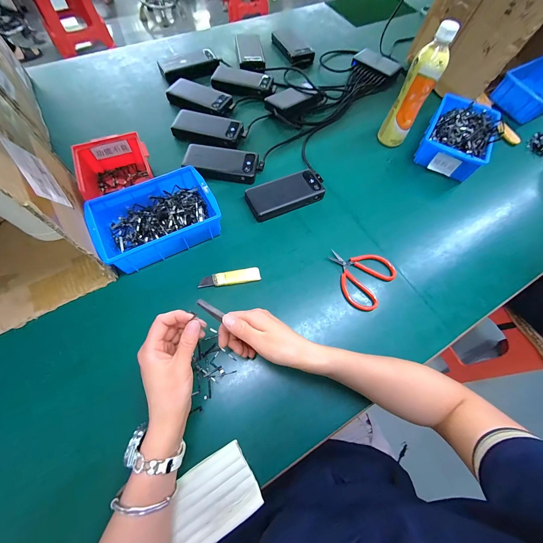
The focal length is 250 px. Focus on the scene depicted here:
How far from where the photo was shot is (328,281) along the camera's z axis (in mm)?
453

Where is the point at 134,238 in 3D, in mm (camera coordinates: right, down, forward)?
(-251, -61, 453)

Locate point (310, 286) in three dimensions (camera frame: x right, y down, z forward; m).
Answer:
(0.071, 0.027, 0.447)

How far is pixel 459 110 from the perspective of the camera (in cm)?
59.8

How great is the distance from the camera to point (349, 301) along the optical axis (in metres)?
0.438

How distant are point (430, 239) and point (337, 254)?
205 millimetres

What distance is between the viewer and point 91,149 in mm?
488

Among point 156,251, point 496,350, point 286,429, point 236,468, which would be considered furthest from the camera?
point 496,350

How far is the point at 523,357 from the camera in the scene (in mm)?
771

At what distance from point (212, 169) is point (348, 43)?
701mm

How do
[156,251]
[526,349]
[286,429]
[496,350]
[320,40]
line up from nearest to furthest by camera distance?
[286,429] < [156,251] < [526,349] < [320,40] < [496,350]

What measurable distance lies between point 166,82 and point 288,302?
2.268ft

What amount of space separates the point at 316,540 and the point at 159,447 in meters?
0.177

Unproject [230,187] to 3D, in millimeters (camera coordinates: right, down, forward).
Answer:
(-87, -180, 529)

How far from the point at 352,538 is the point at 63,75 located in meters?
1.136

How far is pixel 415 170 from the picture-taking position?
604 mm

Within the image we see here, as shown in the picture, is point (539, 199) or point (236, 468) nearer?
point (236, 468)

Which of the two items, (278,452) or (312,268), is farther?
(312,268)

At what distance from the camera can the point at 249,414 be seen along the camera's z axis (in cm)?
36.1

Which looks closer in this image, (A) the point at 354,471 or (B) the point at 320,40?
(A) the point at 354,471

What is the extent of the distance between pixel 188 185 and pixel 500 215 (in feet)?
2.204

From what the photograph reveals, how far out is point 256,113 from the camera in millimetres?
626

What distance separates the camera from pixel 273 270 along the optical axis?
0.456 m
